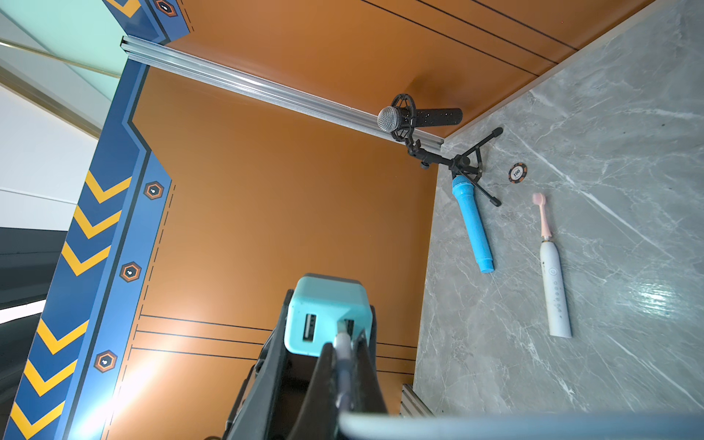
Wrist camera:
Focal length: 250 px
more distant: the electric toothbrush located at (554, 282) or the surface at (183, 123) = the surface at (183, 123)
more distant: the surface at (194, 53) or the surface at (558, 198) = the surface at (194, 53)
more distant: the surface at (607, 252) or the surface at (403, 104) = the surface at (403, 104)
